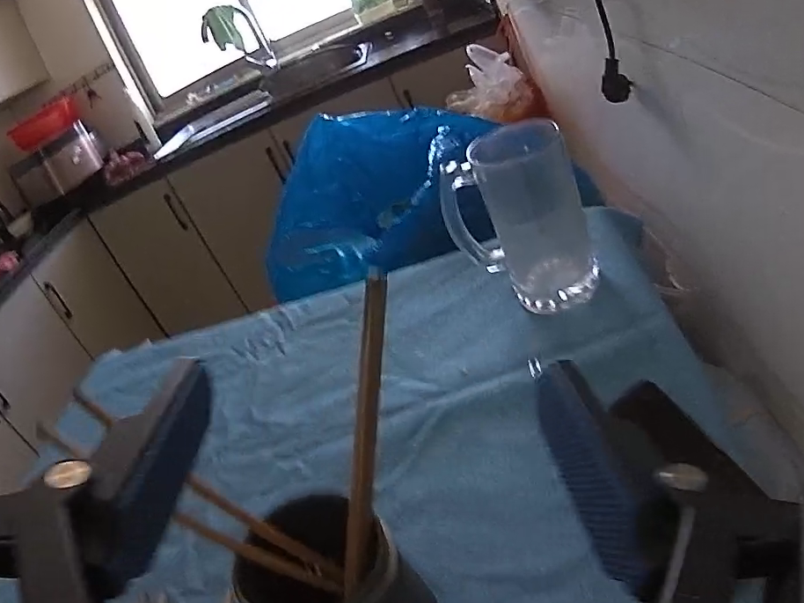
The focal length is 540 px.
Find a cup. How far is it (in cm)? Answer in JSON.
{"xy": [522, 171], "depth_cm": 40.1}
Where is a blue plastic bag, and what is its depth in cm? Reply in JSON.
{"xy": [361, 202], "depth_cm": 86.5}
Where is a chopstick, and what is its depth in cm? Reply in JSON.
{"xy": [375, 294], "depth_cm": 22.8}
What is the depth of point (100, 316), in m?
1.564
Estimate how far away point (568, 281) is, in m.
0.447
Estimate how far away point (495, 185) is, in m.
0.421
